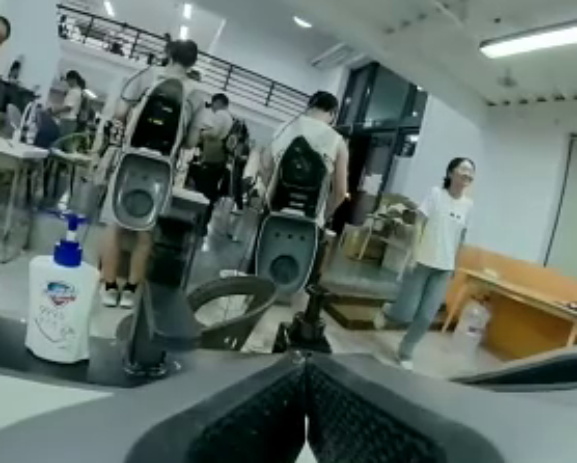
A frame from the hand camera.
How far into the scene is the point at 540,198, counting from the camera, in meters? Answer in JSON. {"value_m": 2.93}
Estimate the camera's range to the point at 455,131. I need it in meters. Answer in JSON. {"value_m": 4.01}
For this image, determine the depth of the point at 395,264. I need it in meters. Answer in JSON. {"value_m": 4.57}
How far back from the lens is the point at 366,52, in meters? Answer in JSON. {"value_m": 2.89}
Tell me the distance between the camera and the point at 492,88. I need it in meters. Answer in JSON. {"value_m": 3.07}
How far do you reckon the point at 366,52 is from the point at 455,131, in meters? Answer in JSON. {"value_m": 2.00}
